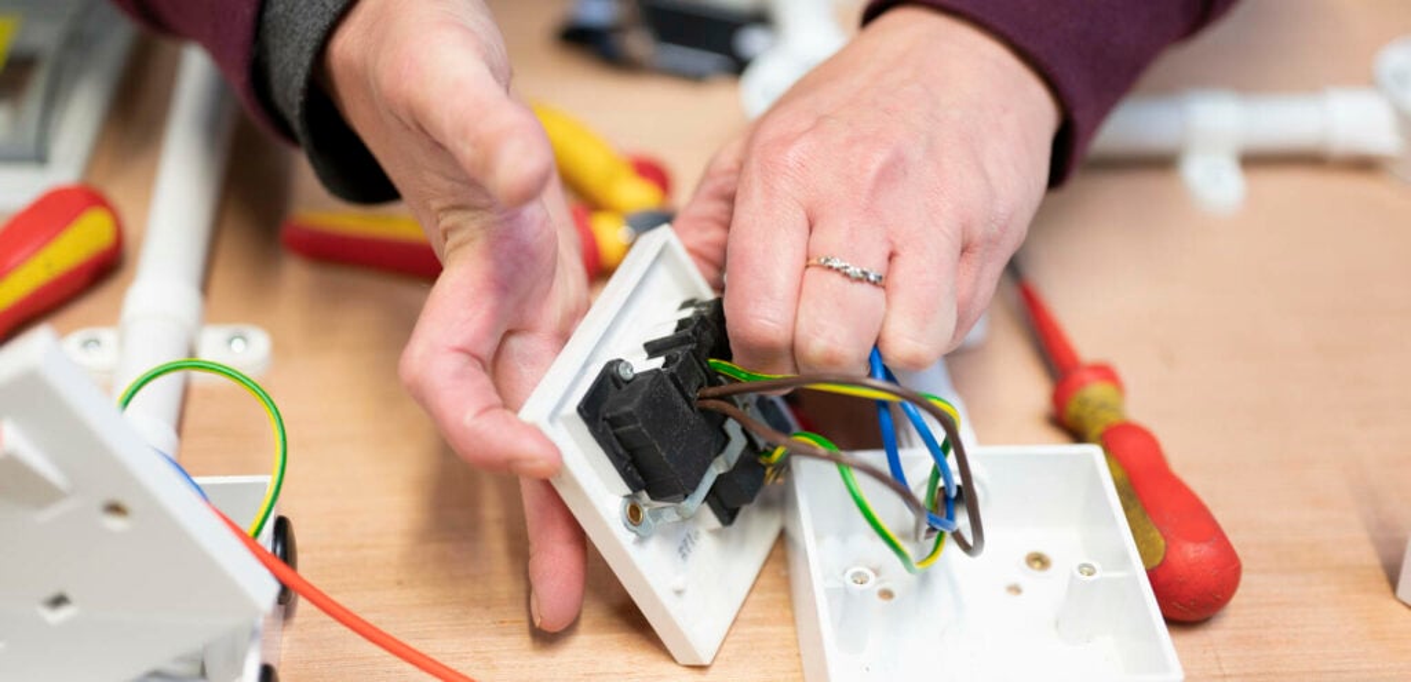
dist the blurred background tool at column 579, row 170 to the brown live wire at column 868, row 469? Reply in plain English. roughly 20.9 cm
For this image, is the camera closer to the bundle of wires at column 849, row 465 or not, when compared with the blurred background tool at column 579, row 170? yep
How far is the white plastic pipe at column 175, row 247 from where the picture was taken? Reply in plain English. It's roughly 60.2 cm from the lens.
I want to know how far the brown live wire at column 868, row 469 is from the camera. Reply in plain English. Approximately 46.9 cm.
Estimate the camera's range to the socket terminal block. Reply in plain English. I'd estimate 48.4 cm.
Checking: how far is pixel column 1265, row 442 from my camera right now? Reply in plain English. Somewhere near 57.1 cm.
